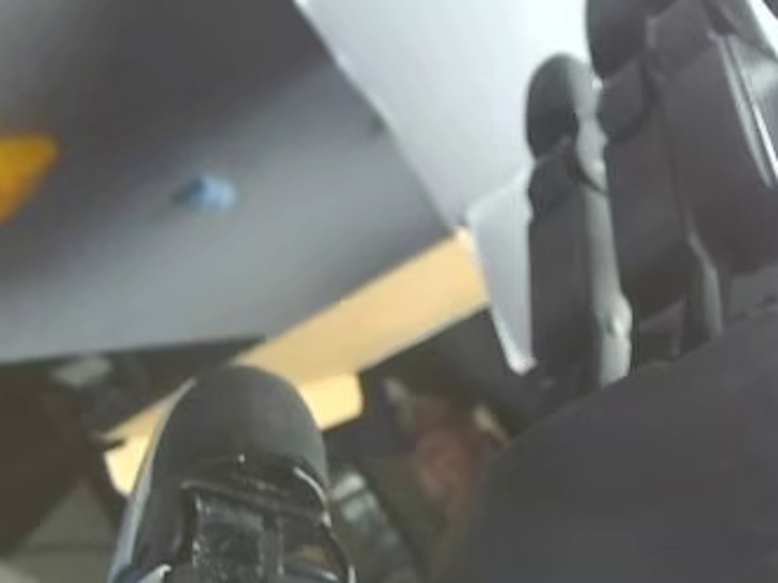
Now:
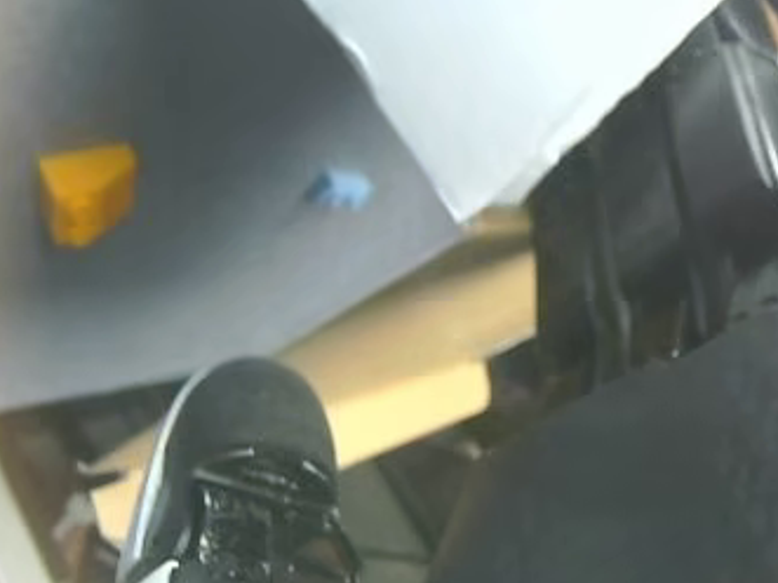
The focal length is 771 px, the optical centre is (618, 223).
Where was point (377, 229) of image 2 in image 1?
[226, 234]
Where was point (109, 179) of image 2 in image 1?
[34, 165]
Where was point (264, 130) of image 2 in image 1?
[166, 136]
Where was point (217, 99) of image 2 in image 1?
[139, 107]
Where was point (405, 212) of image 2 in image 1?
[248, 223]
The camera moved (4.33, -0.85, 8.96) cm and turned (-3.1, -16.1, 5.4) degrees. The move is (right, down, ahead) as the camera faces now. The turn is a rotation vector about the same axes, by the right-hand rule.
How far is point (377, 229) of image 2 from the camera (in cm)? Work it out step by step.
Same point in image 1: (226, 234)
Lens distortion: small
Corrected for the turn = (226, 234) rotated by (3.1, 16.1, -5.4) degrees = (471, 217)
Disparity in x = 471 - 377 = 94 px
Pixels from centre = 471 - 618 = -147 px
Depth = (focal length * move right - pixels from centre * move ahead) / disparity = (771 * 4.33 - (-147) * 8.96) / 94 = (3338.43 - (-1317.12)) / 94 = 4655.55 / 94 = 49.5 cm
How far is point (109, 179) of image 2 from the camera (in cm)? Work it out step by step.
Same point in image 1: (34, 165)
Lens distortion: small
Corrected for the turn = (34, 165) rotated by (3.1, 16.1, -5.4) degrees = (316, 172)
Disparity in x = 316 - 109 = 207 px
Pixels from centre = 316 - 618 = -302 px
Depth = (focal length * move right - pixels from centre * move ahead) / disparity = (771 * 4.33 - (-302) * 8.96) / 207 = (3338.43 - (-2705.92)) / 207 = 6044.35 / 207 = 29.2 cm
